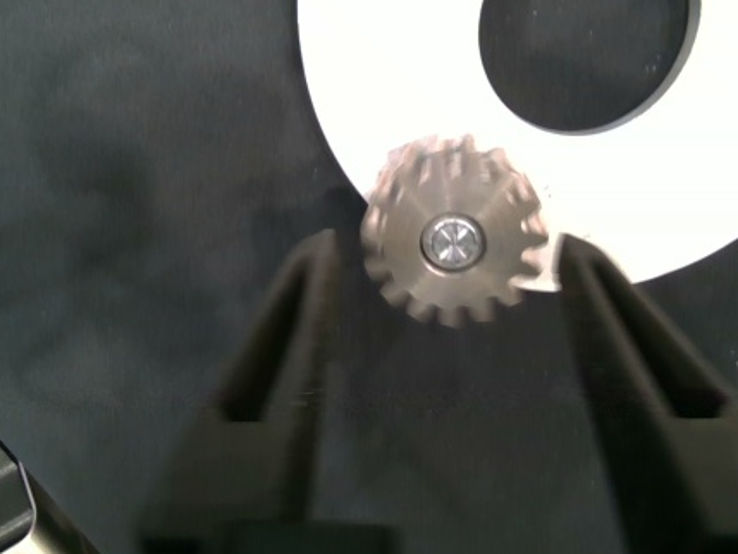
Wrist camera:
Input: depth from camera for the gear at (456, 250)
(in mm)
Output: 120 mm
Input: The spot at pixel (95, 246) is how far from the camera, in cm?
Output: 18.0 cm
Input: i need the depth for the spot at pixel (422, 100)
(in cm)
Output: 13.9 cm
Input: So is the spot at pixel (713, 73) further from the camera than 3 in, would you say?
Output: yes
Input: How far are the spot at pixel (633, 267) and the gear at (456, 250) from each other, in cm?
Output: 6.4 cm
